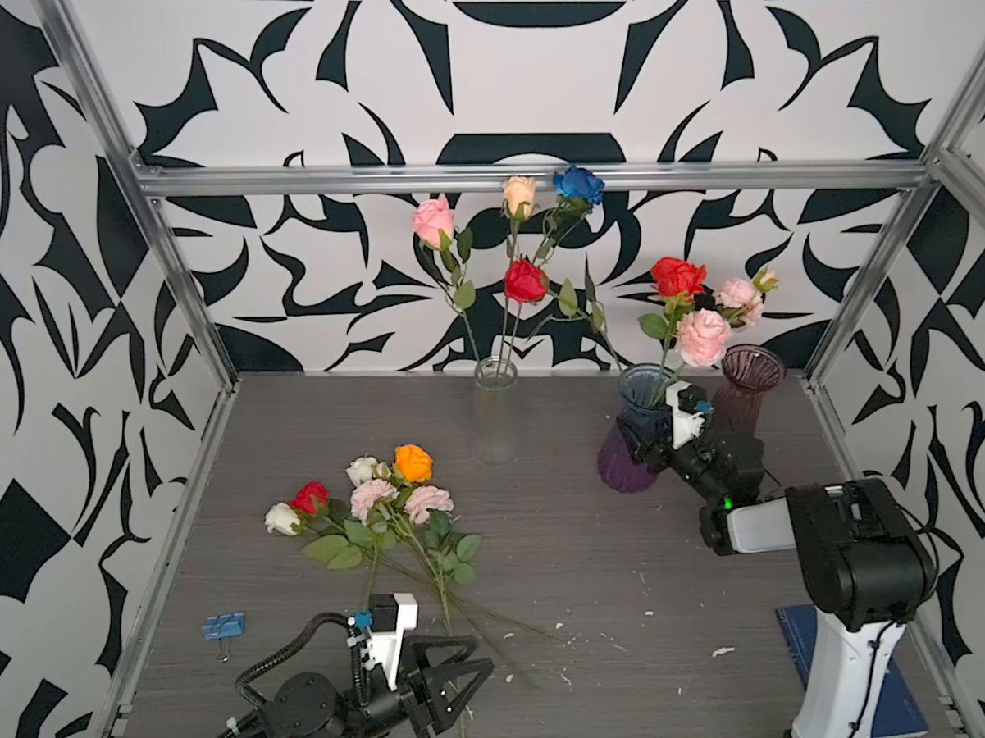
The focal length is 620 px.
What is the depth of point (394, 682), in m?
0.636
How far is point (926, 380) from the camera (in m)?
0.982
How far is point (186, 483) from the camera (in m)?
1.140
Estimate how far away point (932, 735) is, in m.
0.816
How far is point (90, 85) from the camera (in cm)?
84.0
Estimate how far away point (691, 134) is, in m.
0.929
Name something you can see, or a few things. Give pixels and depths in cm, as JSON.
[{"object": "blue rose stem", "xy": [576, 188], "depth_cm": 86.6}, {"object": "clear glass vase", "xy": [494, 411], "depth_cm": 103.9}, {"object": "cream peach rose stem", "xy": [518, 193], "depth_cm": 87.2}, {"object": "pink rose stem", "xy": [432, 222], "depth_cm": 79.4}, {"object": "blue binder clip", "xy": [220, 627], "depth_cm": 87.5}]
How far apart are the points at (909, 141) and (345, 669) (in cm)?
107.6
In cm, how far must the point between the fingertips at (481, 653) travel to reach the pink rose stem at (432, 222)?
53.0
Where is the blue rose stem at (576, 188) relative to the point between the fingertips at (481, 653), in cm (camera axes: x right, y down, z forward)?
12.9, -59.0, 16.7
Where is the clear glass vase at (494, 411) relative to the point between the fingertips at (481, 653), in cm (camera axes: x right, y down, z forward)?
1.4, -28.7, 34.0
